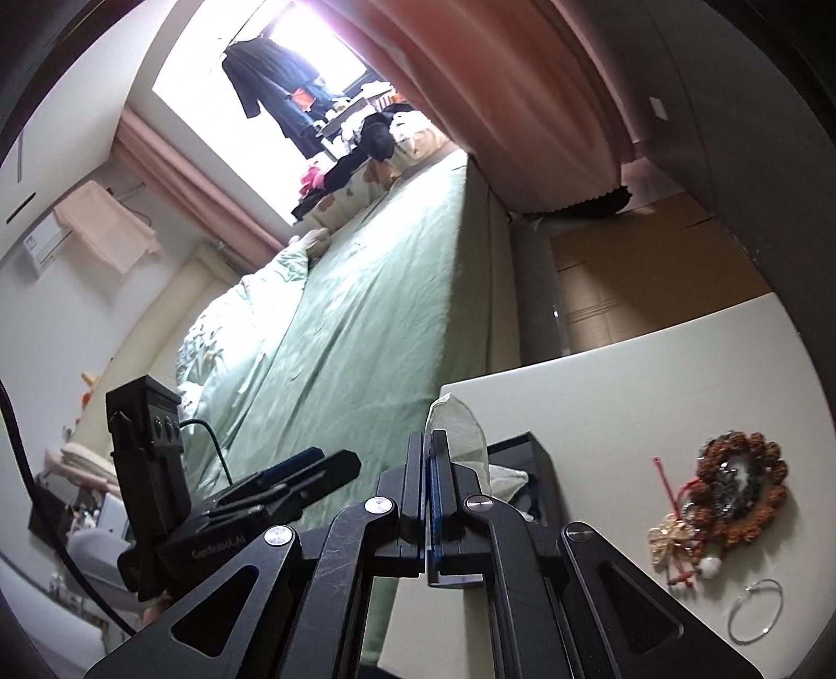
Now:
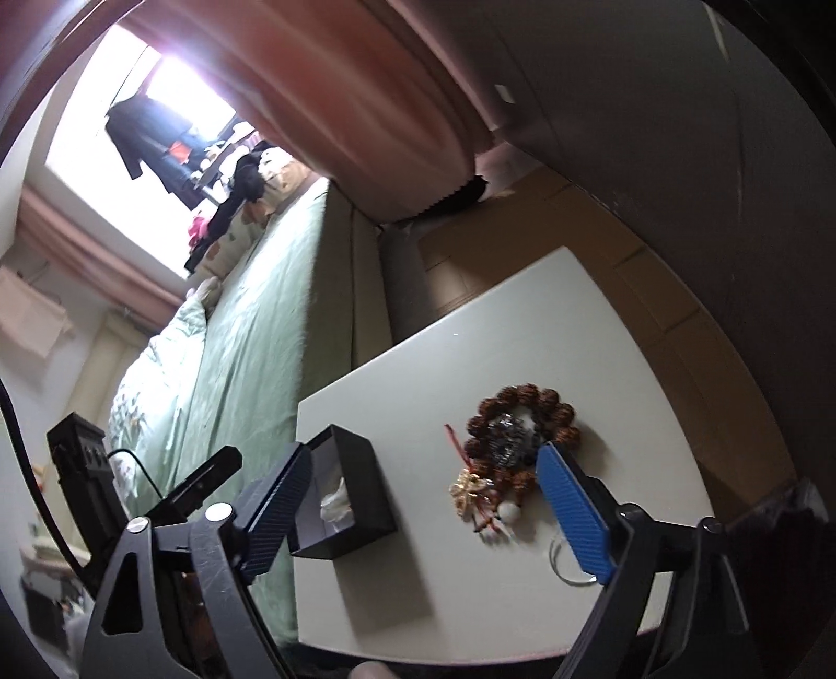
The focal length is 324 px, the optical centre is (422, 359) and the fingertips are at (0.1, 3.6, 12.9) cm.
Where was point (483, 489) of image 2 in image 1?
[687, 539]
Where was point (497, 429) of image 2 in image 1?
[719, 476]
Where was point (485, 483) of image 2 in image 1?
[693, 533]
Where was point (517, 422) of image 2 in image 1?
[732, 470]
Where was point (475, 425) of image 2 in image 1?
[709, 469]
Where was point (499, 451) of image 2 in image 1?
[720, 500]
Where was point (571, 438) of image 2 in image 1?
[782, 498]
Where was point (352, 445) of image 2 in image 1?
[542, 459]
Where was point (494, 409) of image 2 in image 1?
[725, 453]
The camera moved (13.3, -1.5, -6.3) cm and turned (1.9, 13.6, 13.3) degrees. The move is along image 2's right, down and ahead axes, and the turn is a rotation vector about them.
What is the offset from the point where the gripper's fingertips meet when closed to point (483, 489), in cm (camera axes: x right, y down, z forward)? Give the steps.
Match in image 1: (687, 539)
Lens distortion: too large to triangulate
Depth by eye ~ 25.4 cm
Right of the camera ~ 5.1 cm
Down from the camera ~ 11.0 cm
Offset = (right, down, depth) - fingertips = (5.1, 11.0, 25.4) - (0.1, 3.6, 12.9) = (5.0, 7.4, 12.5) cm
Is that point where the fingertips would close? no
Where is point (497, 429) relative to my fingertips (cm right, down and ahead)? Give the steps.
Match in image 1: (719, 476)
Lens distortion: too large to triangulate
Depth by eye ~ 25.5 cm
Right of the camera ~ 6.1 cm
Down from the camera ~ 5.7 cm
Offset = (right, down, depth) - fingertips = (6.1, 5.7, 25.5) - (0.1, 3.6, 12.9) = (6.0, 2.1, 12.6) cm
Is that point where the fingertips would close? no
